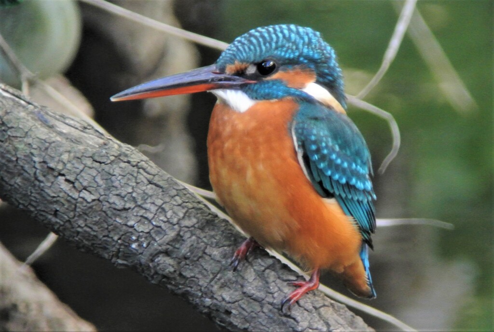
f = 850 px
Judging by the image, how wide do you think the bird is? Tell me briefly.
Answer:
Just about 5.4 centimeters.
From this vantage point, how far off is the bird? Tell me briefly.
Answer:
Around 29.5 centimeters.
